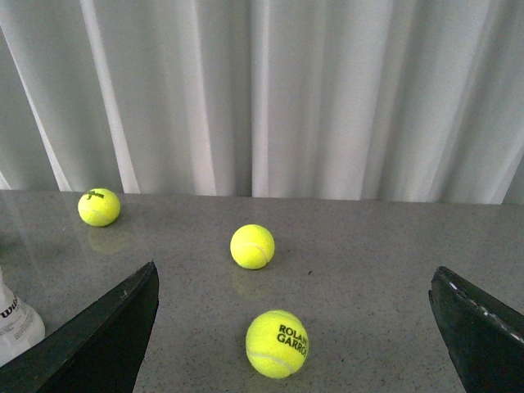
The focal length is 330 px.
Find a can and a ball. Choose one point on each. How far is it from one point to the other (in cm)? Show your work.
Can: pixel (11, 321), depth ~ 35.1 cm
Ball: pixel (277, 343), depth ~ 32.4 cm
Gap in the image plane ~ 28.7 cm
Depth gap = 35.1 - 32.4 = 2.7 cm
Total distance = sqrt(gap in the image plane**2 + depth gap**2) = sqrt(28.7**2 + 2.7**2) = 28.8 cm
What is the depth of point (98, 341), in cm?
7.0
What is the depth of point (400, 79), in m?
0.608
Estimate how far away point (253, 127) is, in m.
0.636
